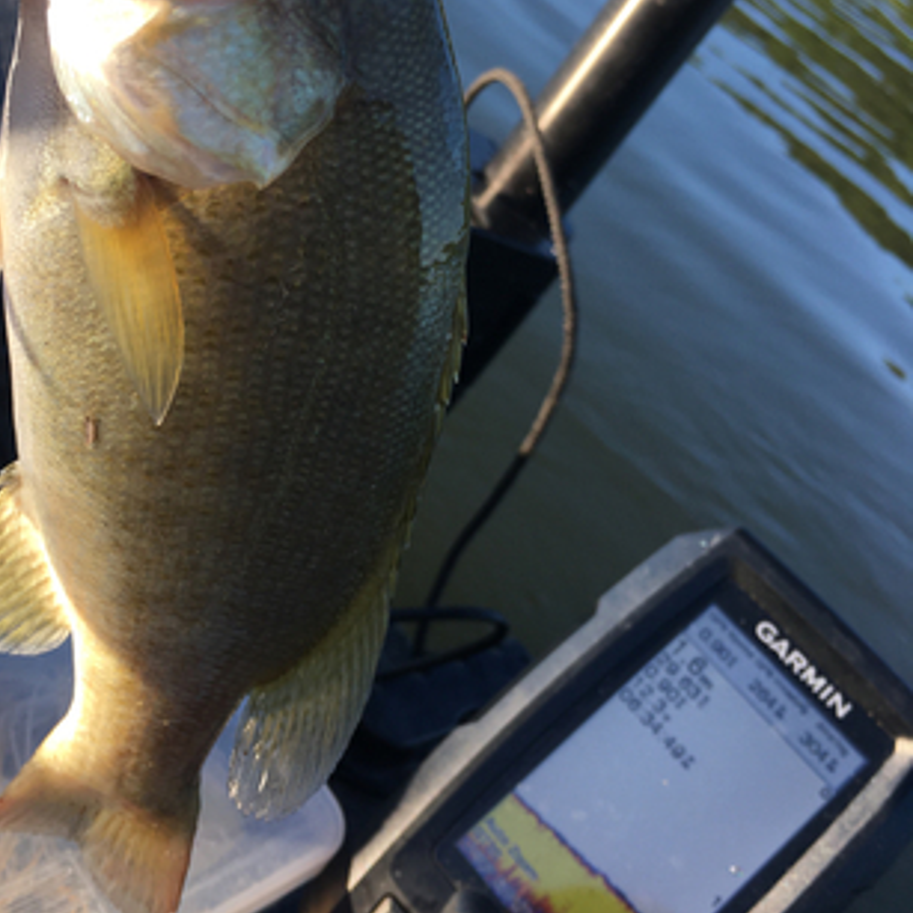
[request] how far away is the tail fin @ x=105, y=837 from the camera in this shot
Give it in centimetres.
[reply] Depth: 21.3cm.
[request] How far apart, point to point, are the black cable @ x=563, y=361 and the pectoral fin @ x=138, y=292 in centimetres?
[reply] Best guess: 19.3cm.
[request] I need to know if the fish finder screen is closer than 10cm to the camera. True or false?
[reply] false
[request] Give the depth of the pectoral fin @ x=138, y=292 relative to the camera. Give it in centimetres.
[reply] 17.8cm from the camera.
